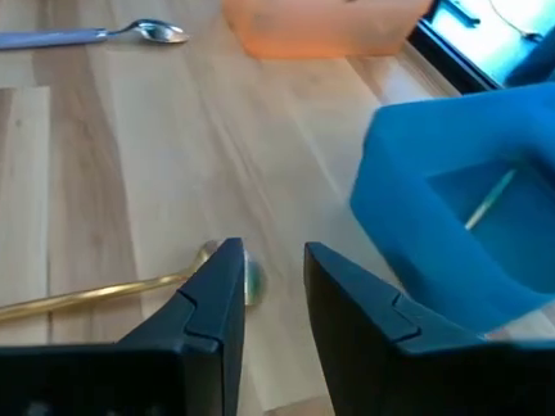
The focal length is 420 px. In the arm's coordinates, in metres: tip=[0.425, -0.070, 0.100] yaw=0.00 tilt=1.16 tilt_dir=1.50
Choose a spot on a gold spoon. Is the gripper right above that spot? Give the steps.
Gold spoon: at (495, 195)
Where the gripper would land: (233, 398)
Error right in the image ≈ 0.188 m
Error up in the image ≈ 0.146 m
Image right, in the arm's axes = (cos(yaw), sin(yaw)) = (cos(0.00), sin(0.00)) = (1.000, 0.000)
Image up, in the arm's axes = (-sin(yaw), cos(yaw)) = (0.000, 1.000)
Move = error right × image right + error up × image up = 0.188 × (1.000, 0.000) + 0.146 × (0.000, 1.000) = (0.188, 0.146) m
Target = tip + move = (0.425, -0.070) + (0.188, 0.146) = (0.613, 0.076) m
Length of the move = √(0.188² + 0.146²) = 0.238 m
Lined up (within 0.02 m)? 0.238 ≥ 0.02, so no
